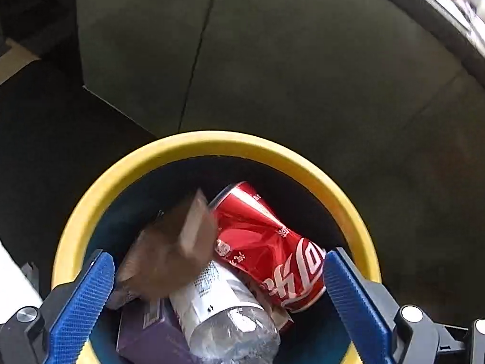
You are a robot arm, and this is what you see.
[request] Is there more horizontal room between the purple box near (x=152, y=348) and the right edge of the photo than between it and the left edge?
[reply] yes
[request] Would pulling the purple box near (x=152, y=348) to the right bring it closer to the centre of the photo?
[reply] yes
